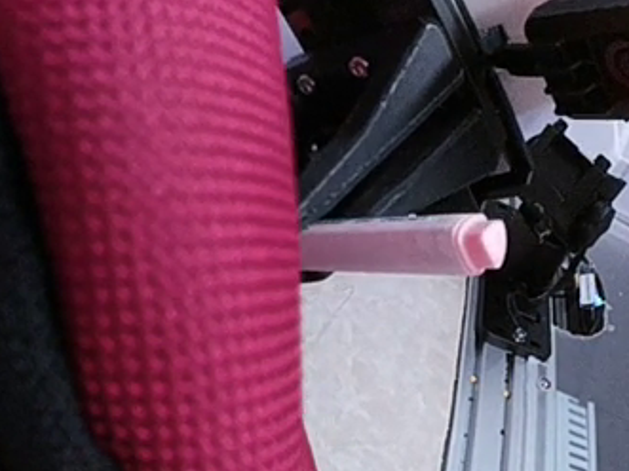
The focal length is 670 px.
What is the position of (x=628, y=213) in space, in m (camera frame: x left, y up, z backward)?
(-0.388, 0.026, -0.770)

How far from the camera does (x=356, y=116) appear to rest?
0.174 meters

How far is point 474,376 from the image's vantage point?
50.2 centimetres

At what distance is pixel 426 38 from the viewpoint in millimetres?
180

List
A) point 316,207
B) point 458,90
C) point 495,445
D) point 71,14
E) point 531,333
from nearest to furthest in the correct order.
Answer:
point 71,14 → point 316,207 → point 458,90 → point 495,445 → point 531,333

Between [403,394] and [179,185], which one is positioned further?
[403,394]

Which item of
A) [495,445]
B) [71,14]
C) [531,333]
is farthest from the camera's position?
[531,333]

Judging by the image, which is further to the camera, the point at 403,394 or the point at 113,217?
the point at 403,394

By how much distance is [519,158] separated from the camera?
8.58 inches

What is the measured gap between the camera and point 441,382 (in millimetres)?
487

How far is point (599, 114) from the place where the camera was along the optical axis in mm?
177

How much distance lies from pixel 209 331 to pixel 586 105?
15.8cm

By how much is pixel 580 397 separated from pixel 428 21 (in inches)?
17.06

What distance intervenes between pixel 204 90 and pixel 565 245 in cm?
54.3

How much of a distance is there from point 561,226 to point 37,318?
0.538 metres

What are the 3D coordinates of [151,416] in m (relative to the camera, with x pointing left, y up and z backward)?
(0.013, -0.015, -0.052)

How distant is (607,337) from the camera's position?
0.592m

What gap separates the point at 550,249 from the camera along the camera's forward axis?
1.817 ft

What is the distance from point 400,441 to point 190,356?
16.12 inches

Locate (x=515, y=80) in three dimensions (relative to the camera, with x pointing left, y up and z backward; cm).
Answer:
(-6.4, 4.7, -20.0)

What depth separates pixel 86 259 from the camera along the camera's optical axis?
5.0 centimetres

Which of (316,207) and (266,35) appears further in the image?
(316,207)
